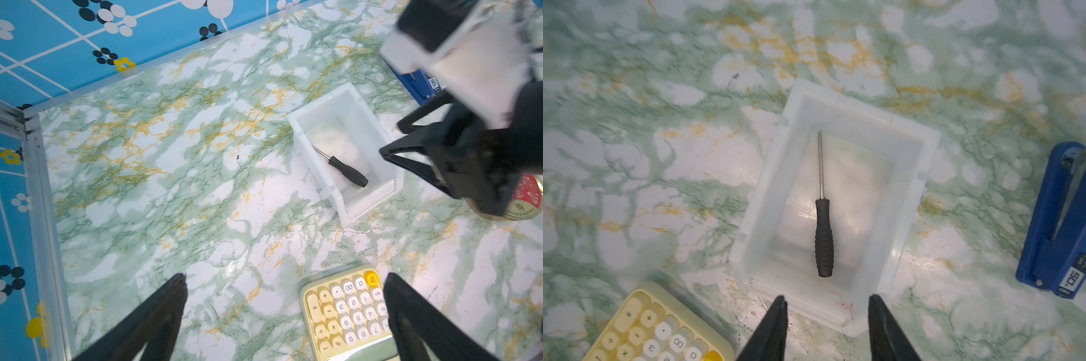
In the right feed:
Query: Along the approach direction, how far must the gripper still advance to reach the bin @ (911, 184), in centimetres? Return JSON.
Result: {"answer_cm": 8.5}
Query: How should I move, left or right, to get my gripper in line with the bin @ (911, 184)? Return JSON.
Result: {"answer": "right"}
